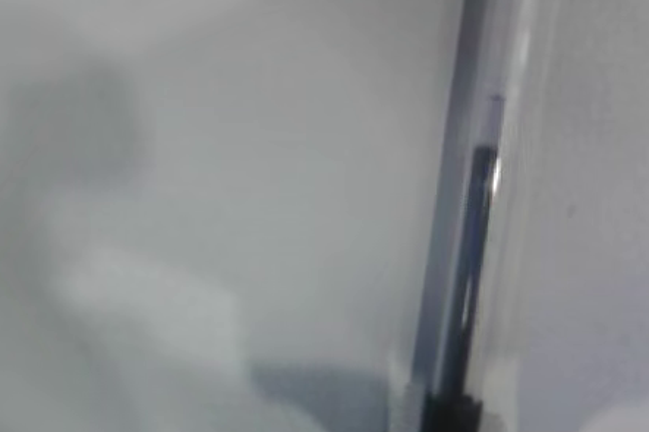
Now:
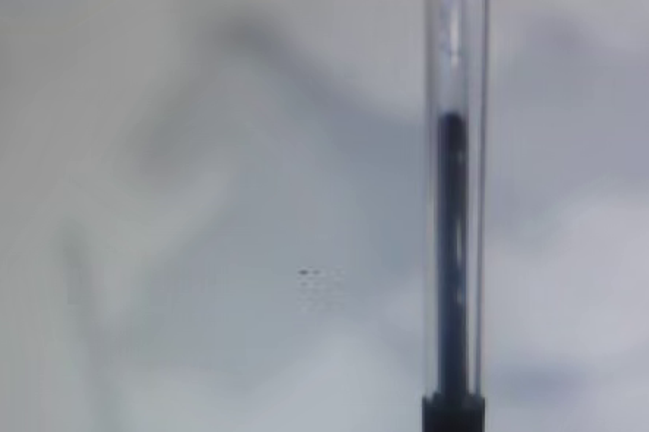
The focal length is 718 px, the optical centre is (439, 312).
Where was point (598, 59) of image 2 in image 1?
out of view
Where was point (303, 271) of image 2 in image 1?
out of view
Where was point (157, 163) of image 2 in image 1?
out of view
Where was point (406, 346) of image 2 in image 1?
out of view
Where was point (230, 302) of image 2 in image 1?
out of view
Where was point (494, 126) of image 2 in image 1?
out of view
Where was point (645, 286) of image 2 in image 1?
out of view
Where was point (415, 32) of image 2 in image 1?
out of view
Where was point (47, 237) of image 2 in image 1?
out of view
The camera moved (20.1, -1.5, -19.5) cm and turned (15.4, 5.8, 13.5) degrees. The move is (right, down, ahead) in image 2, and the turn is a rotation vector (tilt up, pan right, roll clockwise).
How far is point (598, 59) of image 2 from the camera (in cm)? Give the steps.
Match in image 1: out of view, so can't triangulate
Estimated depth ≈ 36.2 cm
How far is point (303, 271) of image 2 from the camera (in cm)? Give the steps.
Match in image 1: out of view, so can't triangulate
Estimated depth ≈ 33.7 cm
